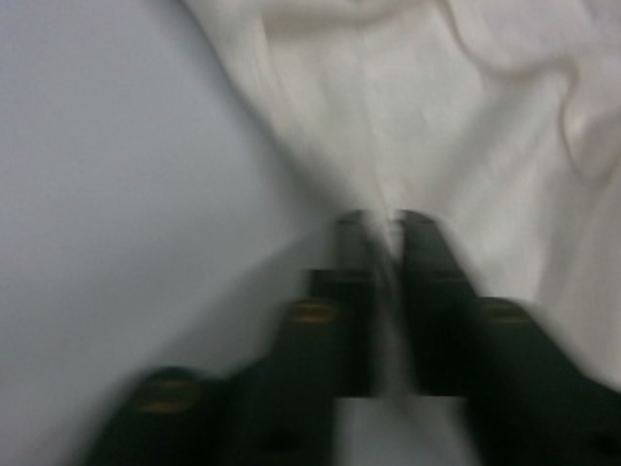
Looking at this photo, would you say point (375, 35) is nearer to the camera than point (445, 187)?
No
Looking at this photo, what's the depth of the cloth at (476, 127)?
6.3 inches
What distance separates point (521, 286) from the camera?
5.4 inches
I want to know how far point (235, 119) is from the cloth at (476, 127).
3.6 inches
Depth reading at point (449, 20)?
7.0 inches
How far away from the viewer does point (422, 154) sit?
5.8 inches
